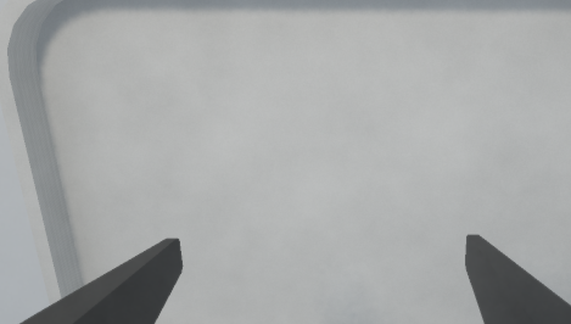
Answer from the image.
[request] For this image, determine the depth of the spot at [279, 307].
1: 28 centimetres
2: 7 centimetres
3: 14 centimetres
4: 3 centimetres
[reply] 1: 28 centimetres
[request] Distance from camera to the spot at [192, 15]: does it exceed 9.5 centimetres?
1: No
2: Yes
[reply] 2: Yes
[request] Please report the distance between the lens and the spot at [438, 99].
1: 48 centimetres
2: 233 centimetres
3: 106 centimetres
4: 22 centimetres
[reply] 4: 22 centimetres
